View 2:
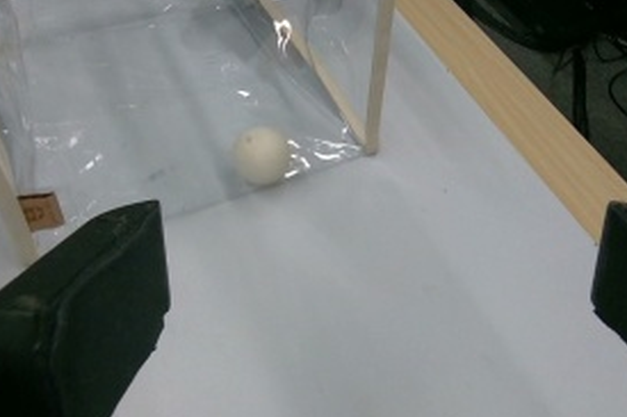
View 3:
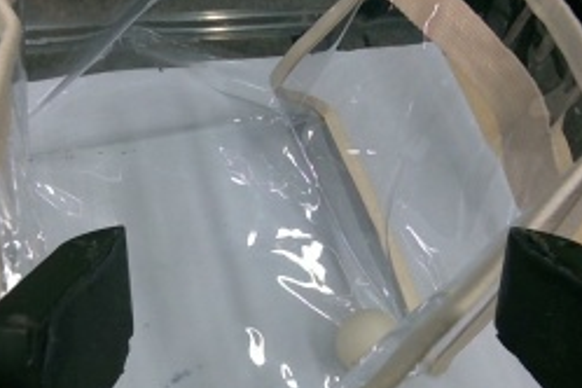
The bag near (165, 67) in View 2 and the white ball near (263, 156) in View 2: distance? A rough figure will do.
Approx. 0.14 meters
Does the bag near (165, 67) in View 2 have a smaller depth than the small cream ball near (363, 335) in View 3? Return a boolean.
False
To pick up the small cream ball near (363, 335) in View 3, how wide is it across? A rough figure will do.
Approx. 0.02 meters
